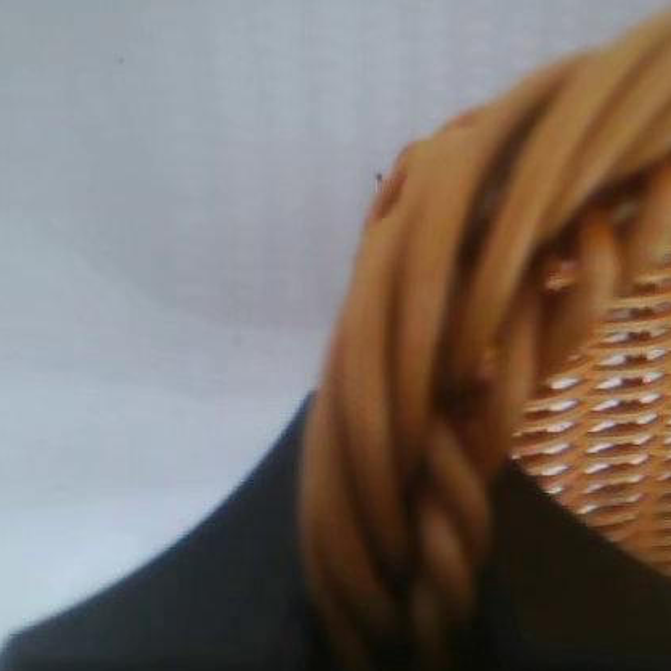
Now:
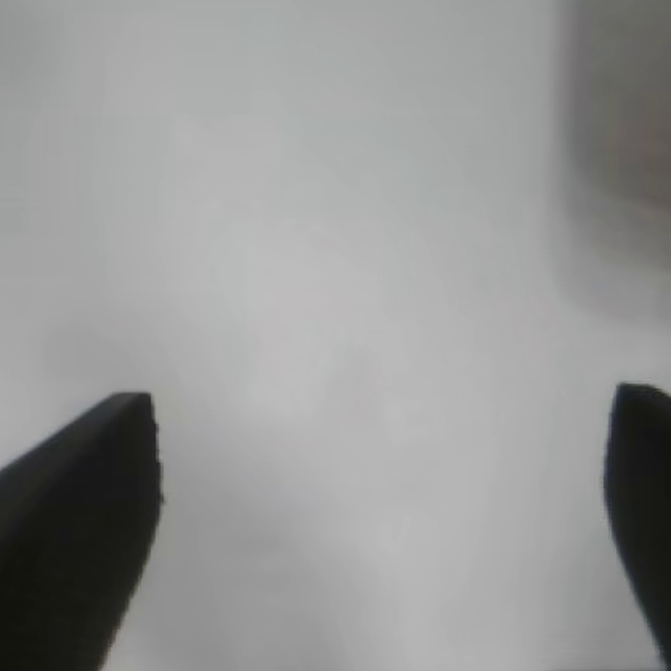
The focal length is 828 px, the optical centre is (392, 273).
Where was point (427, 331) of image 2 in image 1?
out of view
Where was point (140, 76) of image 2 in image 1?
out of view
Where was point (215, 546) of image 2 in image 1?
out of view
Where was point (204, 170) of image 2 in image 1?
out of view
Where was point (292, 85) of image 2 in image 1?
out of view
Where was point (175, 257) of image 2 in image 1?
out of view
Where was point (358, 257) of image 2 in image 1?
out of view
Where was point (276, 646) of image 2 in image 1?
out of view
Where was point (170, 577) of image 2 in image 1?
out of view
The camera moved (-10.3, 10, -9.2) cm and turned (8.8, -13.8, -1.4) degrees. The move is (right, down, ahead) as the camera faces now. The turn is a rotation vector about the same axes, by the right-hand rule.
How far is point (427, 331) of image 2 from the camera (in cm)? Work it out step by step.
Same point in image 1: out of view, so can't triangulate
Depth by eye ~ 32.2 cm
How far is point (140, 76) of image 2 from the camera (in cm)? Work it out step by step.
Same point in image 1: out of view, so can't triangulate
Depth by eye ~ 29.7 cm
